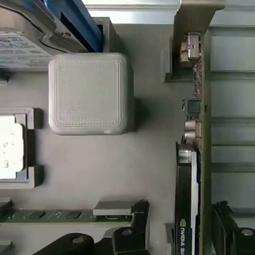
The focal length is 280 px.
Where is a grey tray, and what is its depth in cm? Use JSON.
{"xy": [146, 158], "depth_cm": 23.8}
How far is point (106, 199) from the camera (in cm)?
23.6
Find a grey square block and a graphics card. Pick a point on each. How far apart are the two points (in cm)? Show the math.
Grey square block: at (90, 93), depth ~ 9.5 cm
Graphics card: at (188, 185), depth ~ 16.1 cm
Difference in the image plane ~ 6.0 cm
Depth difference = 16.1 - 9.5 = 6.6 cm
Straight-line distance = sqrt(difference in the image plane**2 + depth difference**2) = sqrt(6.0**2 + 6.6**2) = 8.9 cm
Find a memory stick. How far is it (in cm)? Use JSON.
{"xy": [39, 216], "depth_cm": 21.6}
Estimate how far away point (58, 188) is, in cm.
23.5
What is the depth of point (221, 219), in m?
0.127
